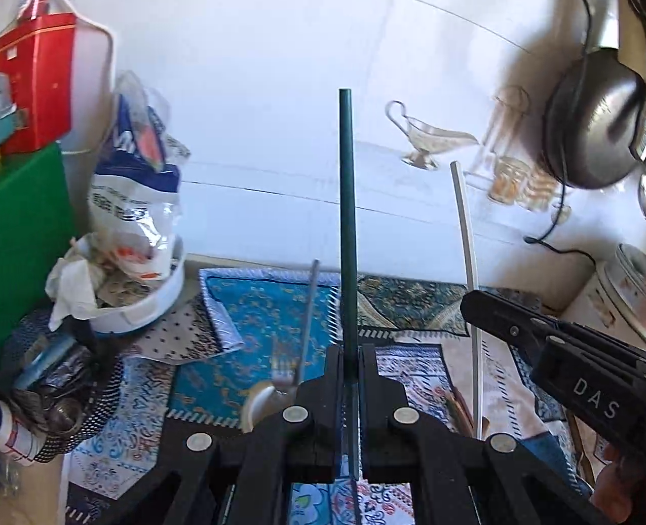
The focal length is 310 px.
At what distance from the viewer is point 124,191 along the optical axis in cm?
28.3

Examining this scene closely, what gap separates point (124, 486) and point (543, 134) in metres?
0.664

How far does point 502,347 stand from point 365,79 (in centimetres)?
50.9

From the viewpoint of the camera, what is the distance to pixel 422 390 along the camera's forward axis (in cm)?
40.8

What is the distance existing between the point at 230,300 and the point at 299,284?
11.3 cm

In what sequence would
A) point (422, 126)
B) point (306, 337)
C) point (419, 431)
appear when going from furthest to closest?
1. point (306, 337)
2. point (422, 126)
3. point (419, 431)

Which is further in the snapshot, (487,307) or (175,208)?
(175,208)

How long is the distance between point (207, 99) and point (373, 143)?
0.218 metres

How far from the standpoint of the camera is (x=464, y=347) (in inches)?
18.94

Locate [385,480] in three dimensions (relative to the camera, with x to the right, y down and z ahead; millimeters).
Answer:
(15, 55, 64)

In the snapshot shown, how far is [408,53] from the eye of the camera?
0.963 feet

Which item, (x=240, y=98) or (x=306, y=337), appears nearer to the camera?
(x=240, y=98)

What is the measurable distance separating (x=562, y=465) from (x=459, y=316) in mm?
339

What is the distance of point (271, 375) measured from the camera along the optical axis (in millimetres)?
389

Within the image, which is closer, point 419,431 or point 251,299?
point 419,431

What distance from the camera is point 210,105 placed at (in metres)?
0.335

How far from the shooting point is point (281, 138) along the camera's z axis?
36.7 centimetres

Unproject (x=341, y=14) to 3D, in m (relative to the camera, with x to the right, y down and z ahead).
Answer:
(0.012, -0.278, 0.268)

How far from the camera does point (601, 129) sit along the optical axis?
0.248 metres

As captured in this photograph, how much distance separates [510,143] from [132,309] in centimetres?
52.2

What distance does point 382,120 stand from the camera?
350mm

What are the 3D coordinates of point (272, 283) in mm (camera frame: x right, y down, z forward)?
(-80, 33, 493)

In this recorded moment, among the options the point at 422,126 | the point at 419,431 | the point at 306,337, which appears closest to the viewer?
the point at 419,431
